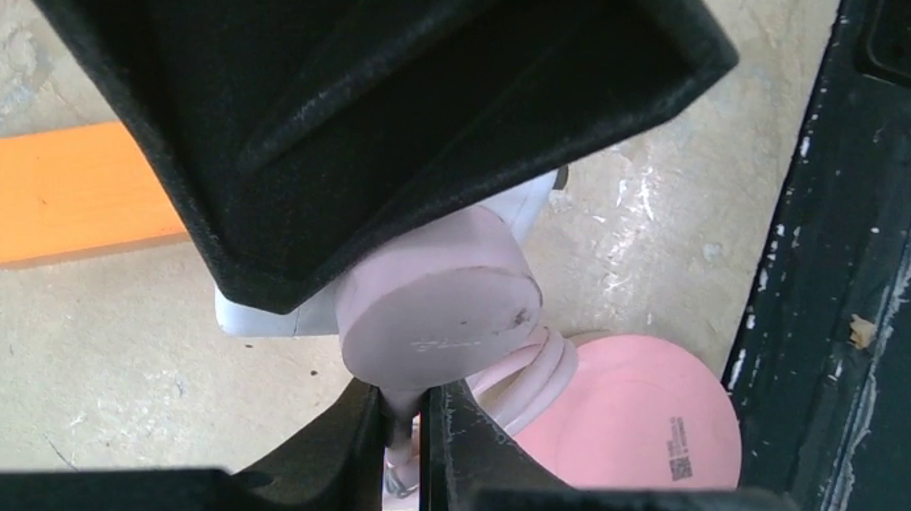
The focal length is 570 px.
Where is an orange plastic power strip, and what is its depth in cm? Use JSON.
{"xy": [46, 196], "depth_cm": 22.7}
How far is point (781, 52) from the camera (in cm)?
27.8
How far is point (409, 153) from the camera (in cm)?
7.3
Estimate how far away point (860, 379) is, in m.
0.266
